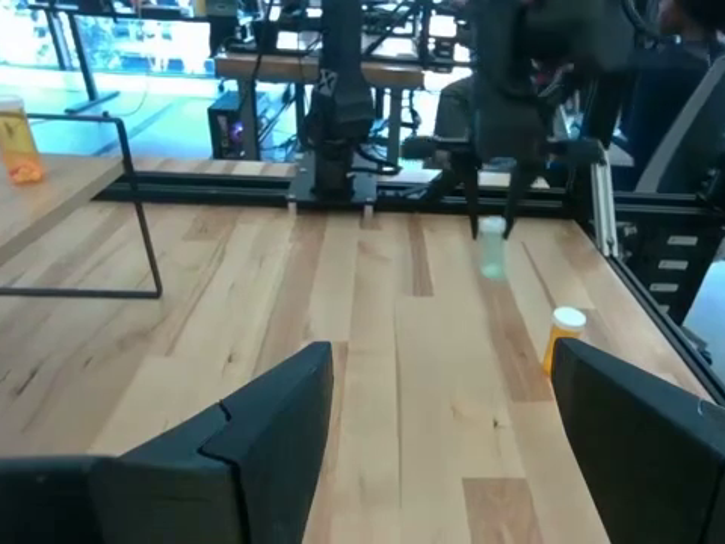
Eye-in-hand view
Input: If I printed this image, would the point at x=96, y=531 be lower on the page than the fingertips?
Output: yes
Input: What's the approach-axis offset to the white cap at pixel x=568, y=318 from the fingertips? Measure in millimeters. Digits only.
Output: 280
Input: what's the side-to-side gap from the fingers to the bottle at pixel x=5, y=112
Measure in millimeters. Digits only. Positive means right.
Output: -283
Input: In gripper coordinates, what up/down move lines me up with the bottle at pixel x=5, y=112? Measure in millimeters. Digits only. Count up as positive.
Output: 48
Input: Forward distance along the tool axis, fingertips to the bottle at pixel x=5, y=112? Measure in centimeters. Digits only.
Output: 25.6
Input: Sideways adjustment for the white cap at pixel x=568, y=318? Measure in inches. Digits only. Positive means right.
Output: 5.2
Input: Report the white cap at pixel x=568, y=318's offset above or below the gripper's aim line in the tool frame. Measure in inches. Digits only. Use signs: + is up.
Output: -4.7
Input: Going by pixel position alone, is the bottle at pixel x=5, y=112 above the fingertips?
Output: yes
